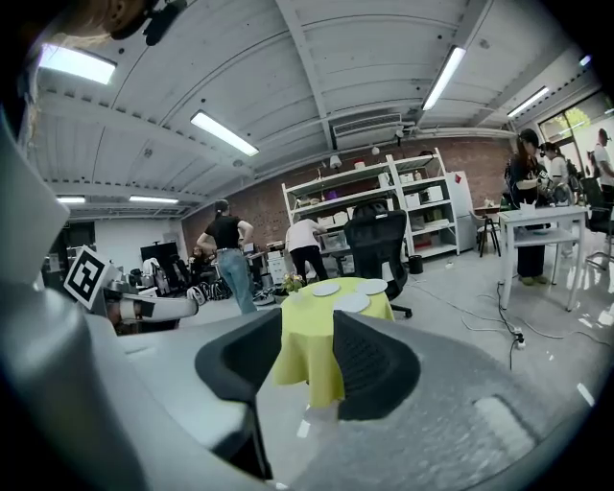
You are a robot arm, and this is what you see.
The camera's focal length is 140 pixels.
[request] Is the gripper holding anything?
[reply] The gripper doesn't appear to be holding anything; its jaws are open in front of a table with a yellow cloth.
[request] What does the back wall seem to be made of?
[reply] The back wall seems to be made of brick.
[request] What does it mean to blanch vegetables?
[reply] Boil briefly, then chill in ice water.
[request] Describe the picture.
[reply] A wide fisheye view from a gripper shows a workshop-like room with a small yellow-covered table holding white plates and flowers, a black office chair, white shelves and several people in the background.
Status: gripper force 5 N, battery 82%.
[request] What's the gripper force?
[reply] The gripper force is 5 N.
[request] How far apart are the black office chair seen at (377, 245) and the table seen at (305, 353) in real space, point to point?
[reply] Around 0.89 meters
